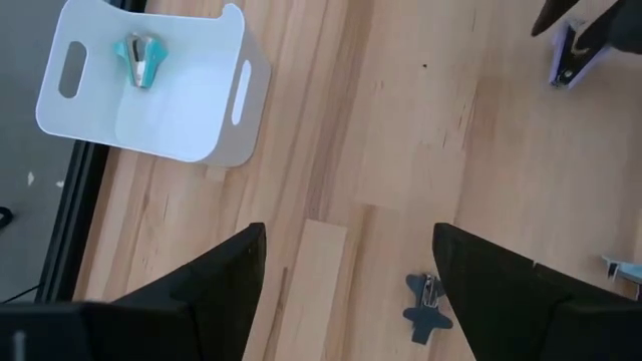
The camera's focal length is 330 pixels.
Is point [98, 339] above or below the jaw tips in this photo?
below
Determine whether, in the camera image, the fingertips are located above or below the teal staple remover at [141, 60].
below
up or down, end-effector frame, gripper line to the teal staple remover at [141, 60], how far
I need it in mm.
up: 62
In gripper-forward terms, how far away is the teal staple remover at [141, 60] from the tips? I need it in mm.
287
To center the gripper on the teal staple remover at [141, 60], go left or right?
left
